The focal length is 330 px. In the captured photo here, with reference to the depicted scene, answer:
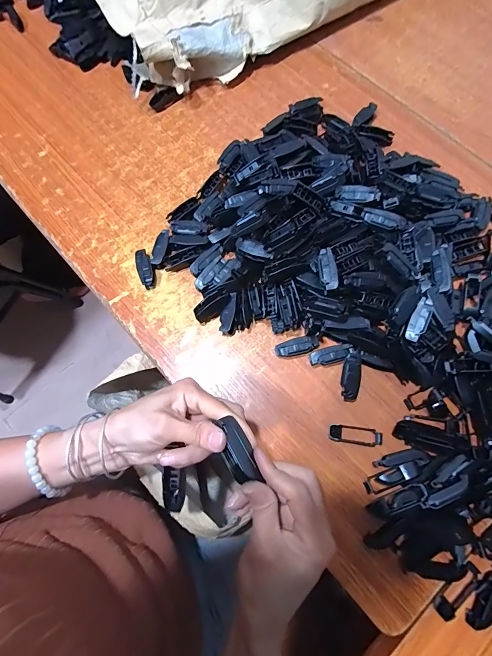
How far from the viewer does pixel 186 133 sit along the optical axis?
0.478 metres

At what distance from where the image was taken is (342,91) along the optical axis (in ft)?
1.606

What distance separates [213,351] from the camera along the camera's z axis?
389 millimetres

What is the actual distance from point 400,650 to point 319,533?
0.646 ft

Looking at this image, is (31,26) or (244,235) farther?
(31,26)

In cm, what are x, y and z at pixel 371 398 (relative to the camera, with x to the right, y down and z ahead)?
(14.0, 7.8, 36.5)

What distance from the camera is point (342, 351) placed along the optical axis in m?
0.367

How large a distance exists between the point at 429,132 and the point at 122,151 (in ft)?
1.426

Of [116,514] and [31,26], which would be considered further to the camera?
[31,26]

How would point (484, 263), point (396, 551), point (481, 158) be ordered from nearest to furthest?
point (396, 551)
point (484, 263)
point (481, 158)

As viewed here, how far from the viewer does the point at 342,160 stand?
391 mm

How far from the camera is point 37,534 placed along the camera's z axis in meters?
0.289

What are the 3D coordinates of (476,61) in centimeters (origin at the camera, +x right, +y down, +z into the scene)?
(34.3, -39.5, 48.9)

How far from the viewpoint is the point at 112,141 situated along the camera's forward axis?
47.6 centimetres

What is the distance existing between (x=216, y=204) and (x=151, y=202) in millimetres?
93

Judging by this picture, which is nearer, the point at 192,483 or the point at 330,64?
the point at 192,483

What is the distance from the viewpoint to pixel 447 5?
521 millimetres

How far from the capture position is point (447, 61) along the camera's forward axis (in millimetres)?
492

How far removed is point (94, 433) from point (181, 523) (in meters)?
0.143

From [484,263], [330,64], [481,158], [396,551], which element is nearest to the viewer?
[396,551]

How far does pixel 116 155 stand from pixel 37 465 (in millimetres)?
406

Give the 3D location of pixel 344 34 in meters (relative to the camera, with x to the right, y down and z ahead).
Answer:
(0.153, -0.458, 0.514)

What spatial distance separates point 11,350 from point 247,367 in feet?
3.201
